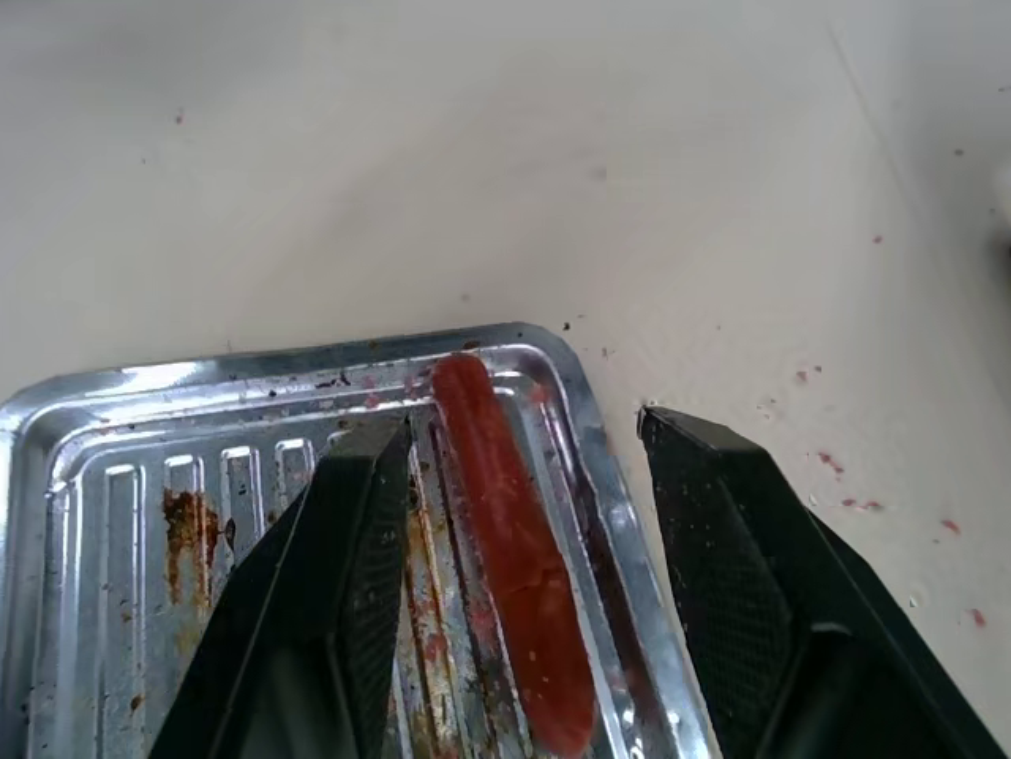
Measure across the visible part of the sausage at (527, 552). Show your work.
Real size ≈ 1.7 cm
Edges: (482, 566), (556, 544)
Size in the image = √((556 - 482)² + (566 - 544)²) = 77 px
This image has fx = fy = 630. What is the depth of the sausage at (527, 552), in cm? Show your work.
Distance = focal length × real size / size in the image = 630 × 1.7 / 77 = 13.9 cm
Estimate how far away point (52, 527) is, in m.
0.138
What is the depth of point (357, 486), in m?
0.072
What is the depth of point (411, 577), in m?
0.150
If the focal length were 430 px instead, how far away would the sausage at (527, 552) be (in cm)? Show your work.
Distance = focal length × real size / size in the image = 430 × 1.7 / 77 = 9.5 cm
